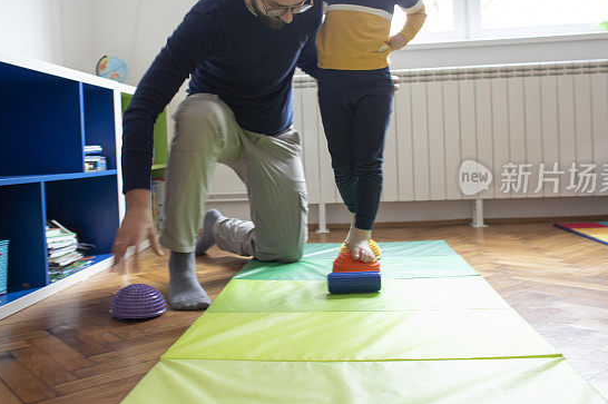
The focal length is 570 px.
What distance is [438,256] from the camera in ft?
6.71

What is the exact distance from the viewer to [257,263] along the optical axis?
6.50 ft

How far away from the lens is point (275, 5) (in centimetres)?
141

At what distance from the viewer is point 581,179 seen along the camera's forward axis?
2970 millimetres

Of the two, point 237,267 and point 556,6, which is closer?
point 237,267

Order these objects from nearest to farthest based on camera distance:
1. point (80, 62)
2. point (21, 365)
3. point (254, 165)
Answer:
point (21, 365) < point (254, 165) < point (80, 62)

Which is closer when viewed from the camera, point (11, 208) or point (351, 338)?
point (351, 338)

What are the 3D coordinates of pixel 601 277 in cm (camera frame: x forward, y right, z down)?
(178, 88, 22)

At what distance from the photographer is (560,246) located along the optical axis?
2.35 metres

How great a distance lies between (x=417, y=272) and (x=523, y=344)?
2.25 ft

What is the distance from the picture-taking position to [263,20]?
153cm

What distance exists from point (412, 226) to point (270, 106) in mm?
1522

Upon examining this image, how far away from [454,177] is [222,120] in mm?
1667

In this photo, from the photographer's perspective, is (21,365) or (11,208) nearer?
(21,365)

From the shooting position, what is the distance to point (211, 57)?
1576 millimetres

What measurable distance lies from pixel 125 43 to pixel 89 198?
1.24 metres

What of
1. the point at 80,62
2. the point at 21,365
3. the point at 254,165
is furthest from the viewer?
the point at 80,62

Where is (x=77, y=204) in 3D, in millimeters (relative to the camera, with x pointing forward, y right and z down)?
(2187, -888, 9)

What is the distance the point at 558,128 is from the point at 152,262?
83.2 inches

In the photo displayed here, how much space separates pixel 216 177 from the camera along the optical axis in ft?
10.2

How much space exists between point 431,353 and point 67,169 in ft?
4.63

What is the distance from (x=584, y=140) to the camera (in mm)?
2978

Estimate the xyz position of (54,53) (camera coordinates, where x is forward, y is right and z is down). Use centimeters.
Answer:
(260, -118, -70)
